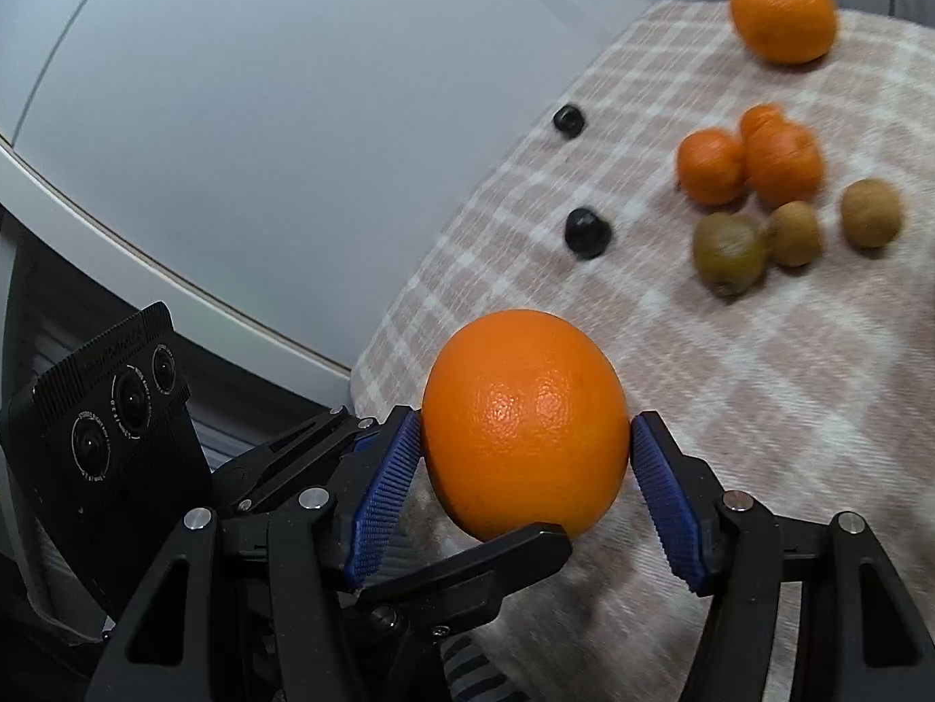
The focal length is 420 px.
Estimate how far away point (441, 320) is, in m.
0.280
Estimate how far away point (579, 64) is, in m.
0.331
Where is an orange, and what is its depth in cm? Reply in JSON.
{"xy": [525, 404], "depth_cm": 10.2}
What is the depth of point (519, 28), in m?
0.291
